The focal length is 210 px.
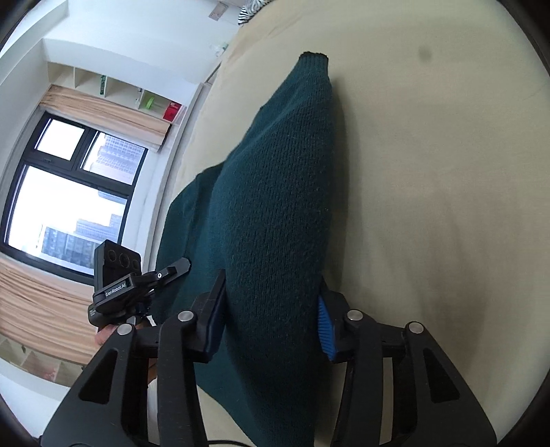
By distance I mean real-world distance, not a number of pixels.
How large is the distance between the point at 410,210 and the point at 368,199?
1.45 inches

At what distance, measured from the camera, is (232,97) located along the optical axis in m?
0.482

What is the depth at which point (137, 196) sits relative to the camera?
2034 millimetres

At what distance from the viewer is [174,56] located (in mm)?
1203

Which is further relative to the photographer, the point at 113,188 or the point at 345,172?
the point at 113,188

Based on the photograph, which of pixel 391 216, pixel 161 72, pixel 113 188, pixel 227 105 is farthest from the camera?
pixel 113 188

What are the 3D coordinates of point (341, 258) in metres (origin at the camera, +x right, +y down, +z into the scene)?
(0.053, 0.026, 0.159)

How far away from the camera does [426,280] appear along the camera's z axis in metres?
0.107

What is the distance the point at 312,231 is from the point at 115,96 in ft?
10.090

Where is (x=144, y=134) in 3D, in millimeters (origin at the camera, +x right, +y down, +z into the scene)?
(-1434, -1005, 1904)

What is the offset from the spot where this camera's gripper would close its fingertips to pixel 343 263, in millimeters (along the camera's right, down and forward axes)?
(53, -6, 27)

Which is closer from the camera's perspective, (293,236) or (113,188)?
(293,236)

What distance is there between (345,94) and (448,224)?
0.176 meters

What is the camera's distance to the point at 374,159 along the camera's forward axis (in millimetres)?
158

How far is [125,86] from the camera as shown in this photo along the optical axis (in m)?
1.788

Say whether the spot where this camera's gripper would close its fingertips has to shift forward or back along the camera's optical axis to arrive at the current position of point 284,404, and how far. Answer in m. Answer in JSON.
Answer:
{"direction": "back", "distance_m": 0.030}

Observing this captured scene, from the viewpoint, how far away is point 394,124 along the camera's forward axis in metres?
0.147

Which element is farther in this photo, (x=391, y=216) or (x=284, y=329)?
(x=391, y=216)

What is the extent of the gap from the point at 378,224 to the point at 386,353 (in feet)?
0.319

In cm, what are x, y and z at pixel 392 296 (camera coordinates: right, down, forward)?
(8.0, 4.9, 12.2)

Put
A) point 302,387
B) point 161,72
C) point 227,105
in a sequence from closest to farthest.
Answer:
1. point 302,387
2. point 227,105
3. point 161,72

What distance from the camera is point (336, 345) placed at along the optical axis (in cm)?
7.3

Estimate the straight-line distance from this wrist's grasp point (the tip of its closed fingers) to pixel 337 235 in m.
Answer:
0.069

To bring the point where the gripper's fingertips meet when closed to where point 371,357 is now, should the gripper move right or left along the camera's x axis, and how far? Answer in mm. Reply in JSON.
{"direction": "right", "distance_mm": 34}

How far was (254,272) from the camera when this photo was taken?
116 millimetres

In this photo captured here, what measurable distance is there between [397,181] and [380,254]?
0.057m

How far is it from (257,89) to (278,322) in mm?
425
